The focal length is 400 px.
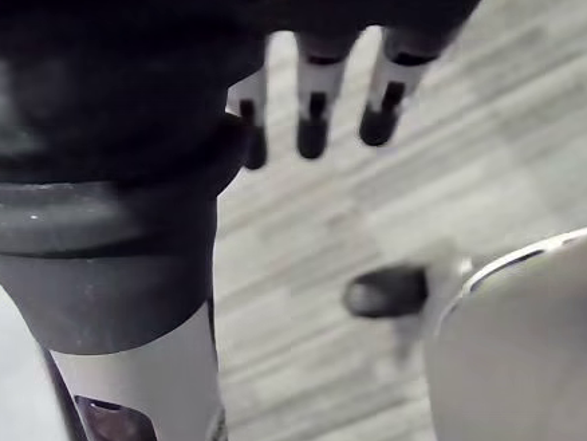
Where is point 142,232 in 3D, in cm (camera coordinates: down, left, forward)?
(0.2, 2.2, 6.0)

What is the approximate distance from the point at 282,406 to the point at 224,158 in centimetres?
60.0

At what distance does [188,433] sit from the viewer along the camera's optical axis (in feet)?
0.285

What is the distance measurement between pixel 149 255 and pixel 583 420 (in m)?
0.147

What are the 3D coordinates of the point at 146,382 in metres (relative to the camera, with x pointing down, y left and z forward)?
(0.030, 0.027, 0.075)

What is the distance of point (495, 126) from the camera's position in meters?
0.562

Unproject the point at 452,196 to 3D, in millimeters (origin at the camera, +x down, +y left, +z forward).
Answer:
(-34, -218, 566)

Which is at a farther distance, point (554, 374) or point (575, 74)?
point (575, 74)

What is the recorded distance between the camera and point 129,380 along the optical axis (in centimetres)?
7.3

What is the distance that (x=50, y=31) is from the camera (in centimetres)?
4.3

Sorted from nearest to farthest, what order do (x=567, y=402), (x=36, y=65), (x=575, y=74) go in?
(x=36, y=65) → (x=567, y=402) → (x=575, y=74)

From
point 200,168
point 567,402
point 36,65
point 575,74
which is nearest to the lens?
point 36,65

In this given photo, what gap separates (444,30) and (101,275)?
0.322 ft

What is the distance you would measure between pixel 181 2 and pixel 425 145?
0.577m

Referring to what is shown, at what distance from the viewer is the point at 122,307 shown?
6.6 cm

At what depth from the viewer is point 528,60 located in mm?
559

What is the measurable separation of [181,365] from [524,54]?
2.111 ft

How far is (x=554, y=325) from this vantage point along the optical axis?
0.163 metres

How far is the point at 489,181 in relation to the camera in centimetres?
55.6

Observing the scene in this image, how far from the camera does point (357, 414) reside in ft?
1.877

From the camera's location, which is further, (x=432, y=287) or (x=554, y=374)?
(x=432, y=287)

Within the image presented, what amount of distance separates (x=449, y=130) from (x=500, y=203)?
0.120m
